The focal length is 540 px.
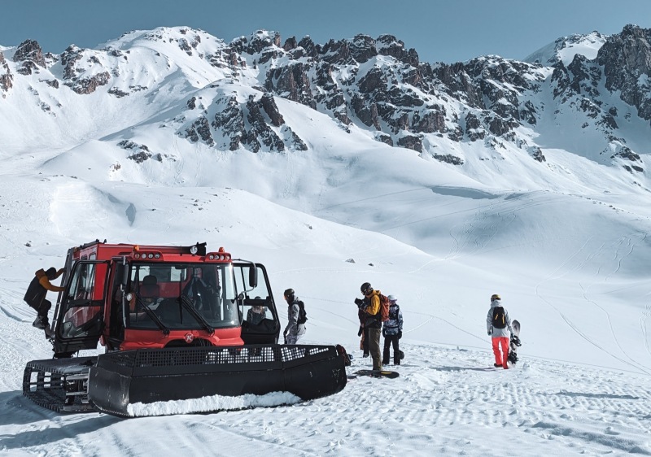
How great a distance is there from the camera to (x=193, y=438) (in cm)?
536

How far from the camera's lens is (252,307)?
814 cm

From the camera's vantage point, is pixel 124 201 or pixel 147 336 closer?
pixel 147 336

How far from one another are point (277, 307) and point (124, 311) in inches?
515

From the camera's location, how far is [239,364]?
21.8 feet

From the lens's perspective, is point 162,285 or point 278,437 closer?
point 278,437

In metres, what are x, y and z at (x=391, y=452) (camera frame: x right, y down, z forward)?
(0.59, 2.03, 4.91)

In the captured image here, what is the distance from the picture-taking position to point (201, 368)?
6.32 metres

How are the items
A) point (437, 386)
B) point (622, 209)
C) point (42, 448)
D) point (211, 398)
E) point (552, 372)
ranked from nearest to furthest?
1. point (42, 448)
2. point (211, 398)
3. point (437, 386)
4. point (552, 372)
5. point (622, 209)

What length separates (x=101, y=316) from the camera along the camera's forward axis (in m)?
6.89

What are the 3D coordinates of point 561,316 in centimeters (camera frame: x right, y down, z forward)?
(1091, 408, 2508)

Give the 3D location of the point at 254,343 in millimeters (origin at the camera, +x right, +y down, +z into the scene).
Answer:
(-1013, 1639, 7730)

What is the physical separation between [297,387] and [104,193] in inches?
1780

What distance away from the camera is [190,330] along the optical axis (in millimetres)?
6742

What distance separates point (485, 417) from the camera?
632 cm

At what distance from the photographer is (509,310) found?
25359 millimetres

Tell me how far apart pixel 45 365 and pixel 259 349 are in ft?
8.56

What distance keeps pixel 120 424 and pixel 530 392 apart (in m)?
5.84

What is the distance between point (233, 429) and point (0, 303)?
1443 cm

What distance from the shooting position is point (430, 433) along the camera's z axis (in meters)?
5.52

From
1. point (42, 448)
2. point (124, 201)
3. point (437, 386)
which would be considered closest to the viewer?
point (42, 448)

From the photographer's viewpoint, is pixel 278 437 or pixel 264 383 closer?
pixel 278 437

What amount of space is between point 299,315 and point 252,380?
4.69 m
